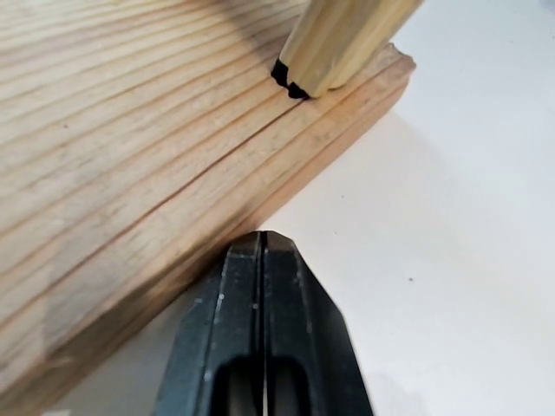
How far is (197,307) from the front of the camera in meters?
0.063

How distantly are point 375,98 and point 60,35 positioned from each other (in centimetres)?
12.7

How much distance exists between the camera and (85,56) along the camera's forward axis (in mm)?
93

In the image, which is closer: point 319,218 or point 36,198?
point 36,198

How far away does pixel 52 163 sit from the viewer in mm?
75

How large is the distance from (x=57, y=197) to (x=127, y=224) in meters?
0.020

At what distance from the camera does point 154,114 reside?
8.9 cm

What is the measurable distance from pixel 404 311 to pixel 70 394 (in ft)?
0.346

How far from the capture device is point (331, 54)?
93 millimetres

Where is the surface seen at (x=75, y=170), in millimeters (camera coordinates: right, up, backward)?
(-56, 15, -76)

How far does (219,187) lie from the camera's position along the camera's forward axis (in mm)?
83

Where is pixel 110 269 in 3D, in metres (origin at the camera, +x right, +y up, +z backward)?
(-0.041, -0.012, -0.067)

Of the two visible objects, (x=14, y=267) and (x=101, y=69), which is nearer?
(x=14, y=267)

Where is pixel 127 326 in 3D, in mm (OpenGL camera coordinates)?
(-41, -29, -75)

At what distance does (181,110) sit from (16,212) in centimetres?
5.6

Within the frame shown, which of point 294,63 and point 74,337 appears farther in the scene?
point 294,63

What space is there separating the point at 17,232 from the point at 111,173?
1.05 inches

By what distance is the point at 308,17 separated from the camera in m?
0.091

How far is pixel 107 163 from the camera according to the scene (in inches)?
3.09

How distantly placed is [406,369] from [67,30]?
0.169 meters

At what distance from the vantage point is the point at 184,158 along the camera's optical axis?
0.085 m
